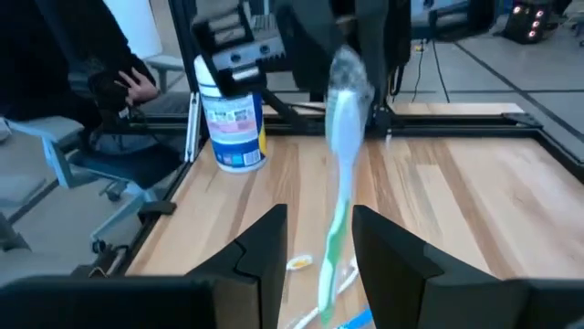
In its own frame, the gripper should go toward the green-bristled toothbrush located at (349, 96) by 14 mm right and 39 mm up.
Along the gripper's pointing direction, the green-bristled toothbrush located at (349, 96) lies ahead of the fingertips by 35 mm.
